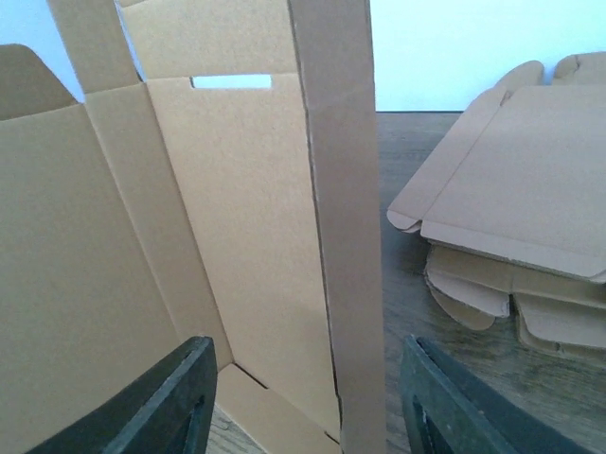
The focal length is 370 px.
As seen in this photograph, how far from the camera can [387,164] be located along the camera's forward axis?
41.9 centimetres

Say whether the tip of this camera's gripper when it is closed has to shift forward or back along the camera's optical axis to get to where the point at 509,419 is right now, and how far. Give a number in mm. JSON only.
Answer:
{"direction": "back", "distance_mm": 38}

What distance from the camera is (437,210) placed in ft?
1.01

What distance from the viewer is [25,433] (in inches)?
6.38

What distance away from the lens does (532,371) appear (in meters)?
0.22

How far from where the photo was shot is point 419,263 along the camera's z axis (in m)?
0.30

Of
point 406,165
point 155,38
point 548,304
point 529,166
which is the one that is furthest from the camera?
point 406,165

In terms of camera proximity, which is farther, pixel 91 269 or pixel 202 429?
pixel 91 269

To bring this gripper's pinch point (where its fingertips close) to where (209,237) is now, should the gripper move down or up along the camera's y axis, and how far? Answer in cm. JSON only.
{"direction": "up", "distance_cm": 2.9}

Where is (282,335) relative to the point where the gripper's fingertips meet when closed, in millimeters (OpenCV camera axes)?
(-11, 21, 95)

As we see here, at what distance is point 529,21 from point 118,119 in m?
0.43

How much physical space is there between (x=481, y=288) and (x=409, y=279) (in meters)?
0.06

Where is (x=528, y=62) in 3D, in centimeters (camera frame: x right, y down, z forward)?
(26.0, -18.7, 41.7)

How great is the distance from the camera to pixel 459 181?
12.85 inches

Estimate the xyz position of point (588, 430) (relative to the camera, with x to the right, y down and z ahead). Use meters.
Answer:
(0.153, 0.109, 0.196)

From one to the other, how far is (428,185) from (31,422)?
1.031ft

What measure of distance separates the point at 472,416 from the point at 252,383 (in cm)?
21.5

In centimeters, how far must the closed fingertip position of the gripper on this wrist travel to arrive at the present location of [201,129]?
10.4

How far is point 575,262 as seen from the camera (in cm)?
22.8

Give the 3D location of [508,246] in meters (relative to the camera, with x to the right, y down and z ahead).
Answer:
(0.144, 0.013, 0.254)

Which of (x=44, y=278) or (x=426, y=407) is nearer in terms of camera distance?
(x=426, y=407)

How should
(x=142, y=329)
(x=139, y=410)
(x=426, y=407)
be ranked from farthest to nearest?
1. (x=142, y=329)
2. (x=426, y=407)
3. (x=139, y=410)

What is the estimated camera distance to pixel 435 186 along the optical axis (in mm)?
329

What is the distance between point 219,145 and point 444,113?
399mm

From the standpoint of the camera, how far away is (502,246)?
25.5cm

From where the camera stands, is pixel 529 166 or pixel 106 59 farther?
pixel 529 166

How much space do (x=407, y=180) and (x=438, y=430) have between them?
1.088 ft
